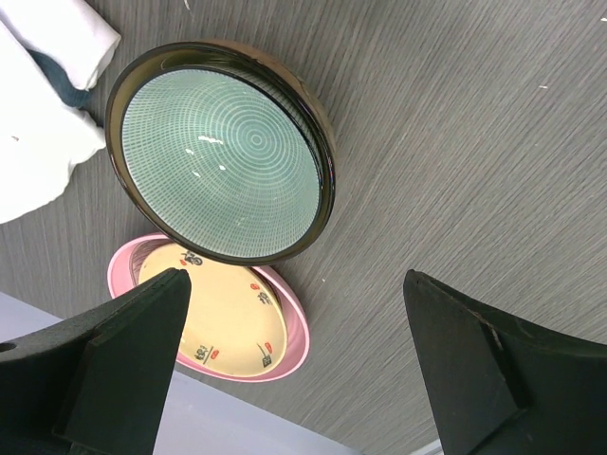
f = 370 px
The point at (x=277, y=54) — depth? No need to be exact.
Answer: Roughly 9 inches.
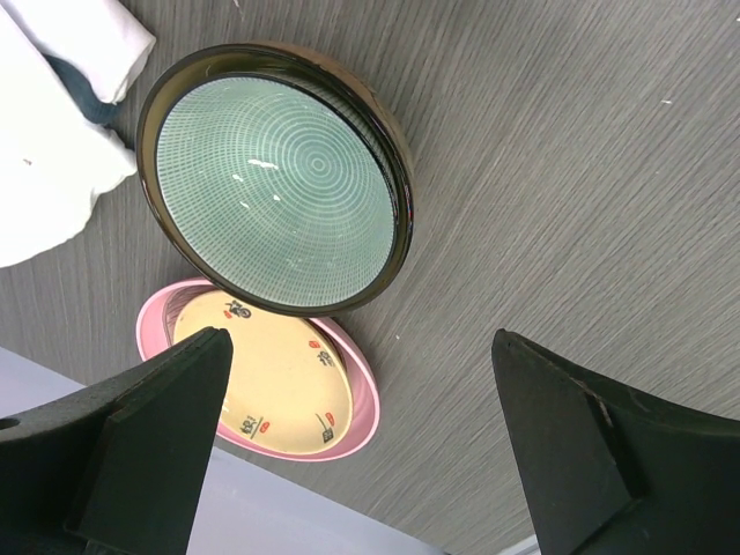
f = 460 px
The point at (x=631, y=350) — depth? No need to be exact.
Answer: Roughly 11 inches.
